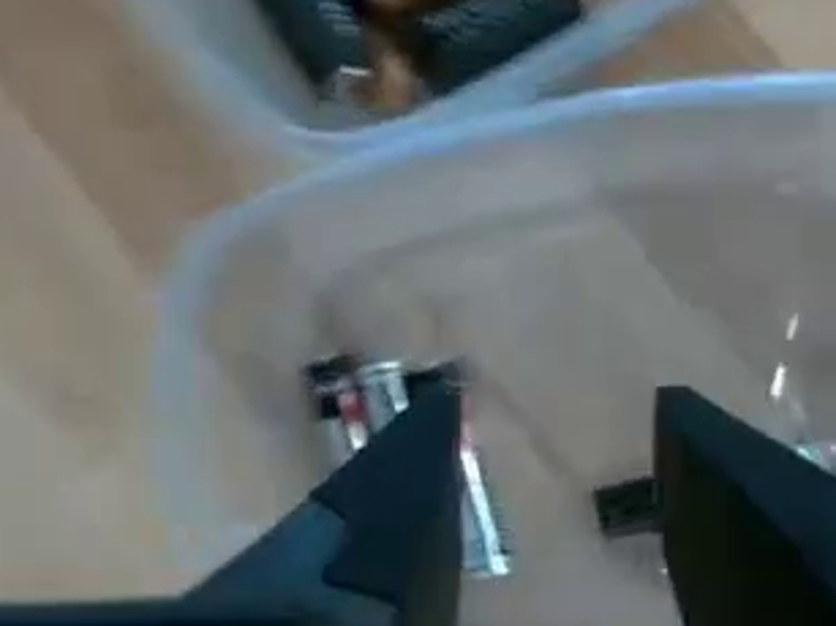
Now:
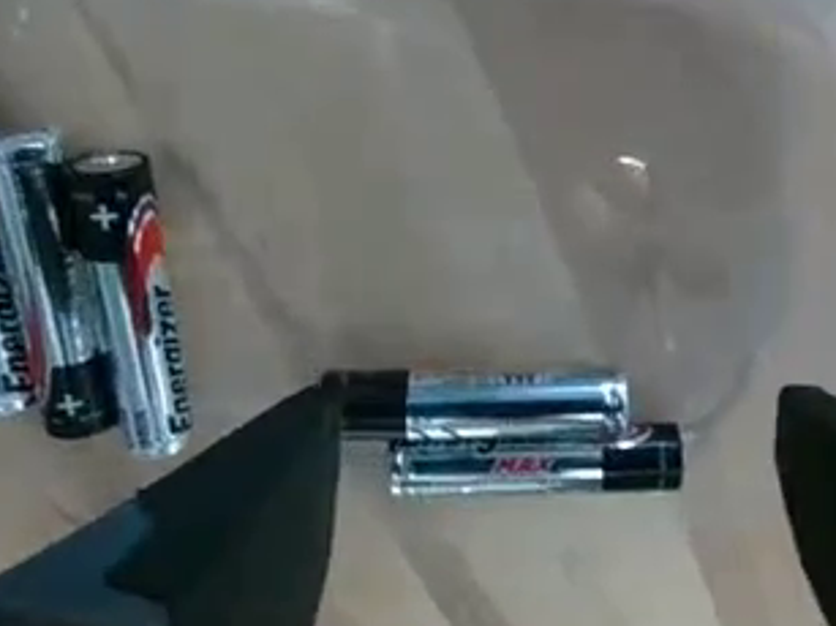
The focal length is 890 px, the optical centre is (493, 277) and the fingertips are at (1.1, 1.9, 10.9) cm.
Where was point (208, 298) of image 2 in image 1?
[507, 453]
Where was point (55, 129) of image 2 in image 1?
[399, 359]
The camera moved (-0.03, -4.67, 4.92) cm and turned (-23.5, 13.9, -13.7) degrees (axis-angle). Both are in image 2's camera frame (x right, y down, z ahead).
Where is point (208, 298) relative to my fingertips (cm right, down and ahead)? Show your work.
In image 1: (507, 453)
Lens distortion: small
Without the rotation = (507, 453) rotated by (23.5, -13.9, 13.7) degrees = (287, 55)
Disparity in y = 55 - 298 = -243 px
Pixels from centre = 55 - 277 = -222 px
Depth = (focal length * move down - pixels from centre * move ahead) / disparity = (890 * (-4.67) - (-222) * 4.92) / (-243) = (-4156.3 - (-1092.24)) / (-243) = -3064.06 / (-243) = 12.6 cm
Right of the camera = (x - centre x) * depth / focal length = (208 - 493) * 12.6 / 890 = -4.0 cm
Down from the camera = (y - centre y) * depth / focal length = (298 - 277) * 12.6 / 890 = 0.3 cm
From the fingertips = (right, down, depth) - fingertips = (-4.0, 0.3, 12.6) - (1.1, 1.9, 10.9) = (-5.1, -1.6, 1.7) cm
Would closing now pinch that exact spot? no
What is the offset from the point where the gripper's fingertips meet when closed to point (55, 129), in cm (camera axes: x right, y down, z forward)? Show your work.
In image 1: (399, 359)
Lens distortion: small
Without the rotation = (399, 359) rotated by (23.5, -13.9, 13.7) degrees = (186, -78)
Disparity in y = -78 - 129 = -207 px
Pixels from centre = -78 - 277 = -355 px
Depth = (focal length * move down - pixels from centre * move ahead) / disparity = (890 * (-4.67) - (-355) * 4.92) / (-207) = (-4156.3 - (-1746.6)) / (-207) = -2409.7 / (-207) = 11.6 cm
Right of the camera = (x - centre x) * depth / focal length = (55 - 493) * 11.6 / 890 = -5.7 cm
Down from the camera = (y - centre y) * depth / focal length = (129 - 277) * 11.6 / 890 = -1.9 cm
From the fingertips = (right, down, depth) - fingertips = (-5.7, -1.9, 11.6) - (1.1, 1.9, 10.9) = (-6.8, -3.8, 0.7) cm
Would closing now pinch that exact spot? no
